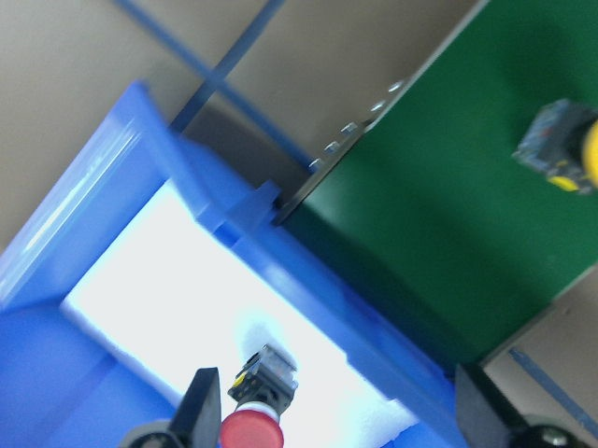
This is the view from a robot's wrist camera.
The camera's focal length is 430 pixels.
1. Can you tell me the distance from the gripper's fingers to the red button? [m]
0.116 m
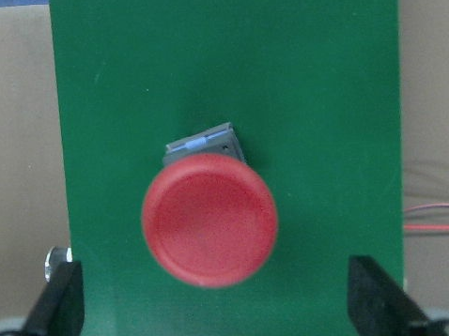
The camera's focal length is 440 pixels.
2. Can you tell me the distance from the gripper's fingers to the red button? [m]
0.022 m
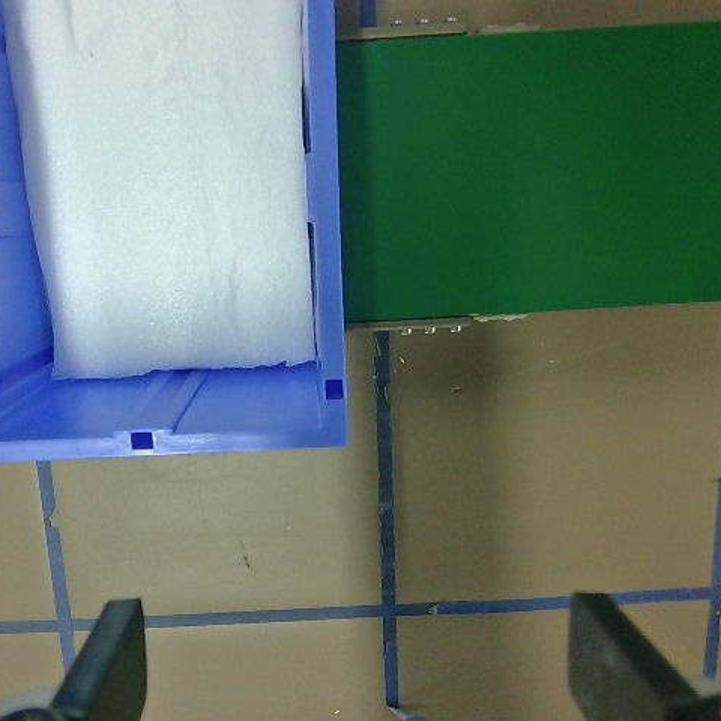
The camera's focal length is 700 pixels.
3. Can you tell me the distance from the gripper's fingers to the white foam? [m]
0.334 m
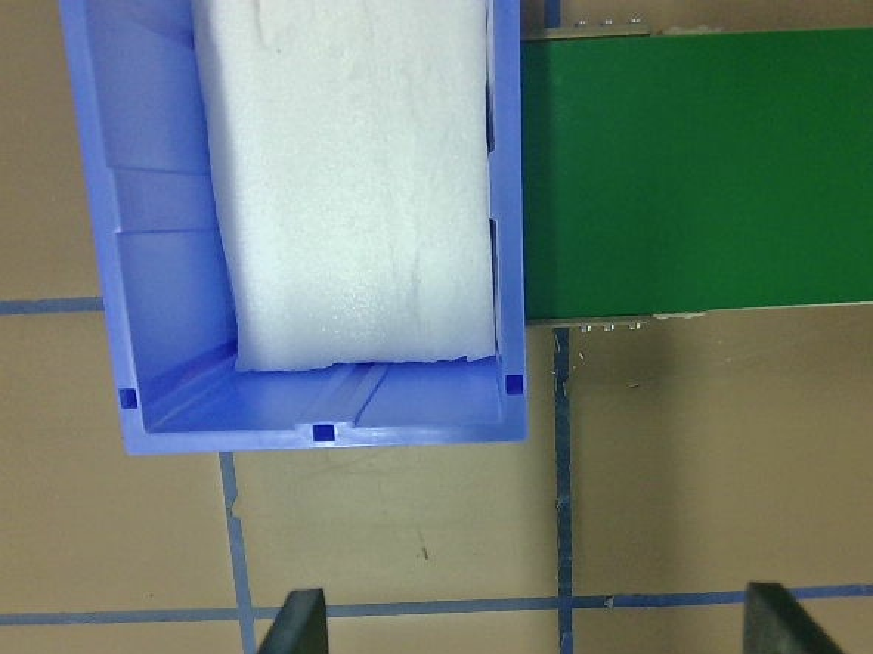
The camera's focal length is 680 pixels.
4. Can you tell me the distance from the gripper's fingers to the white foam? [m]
0.333 m
